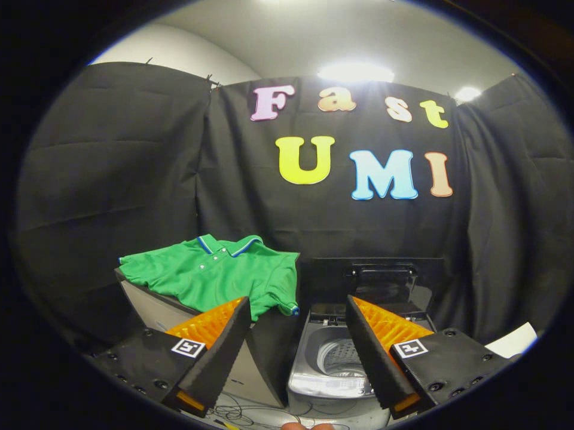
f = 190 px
- camera range to the green shirt at <220, 276>: 12 in
- viewer distance to the grey box at <155, 308>: 10 in
- point <360, 203> distance from viewpoint: 37 in
- range point <181, 108> to the grey box at <155, 308>: 48 in
- lens-to-point <360, 116> distance: 36 in
- point <181, 108> camera depth: 34 in
- range to point <172, 243>: 36 in
- deeper object, point <331, 346> vs point <378, 341>: point <331, 346>
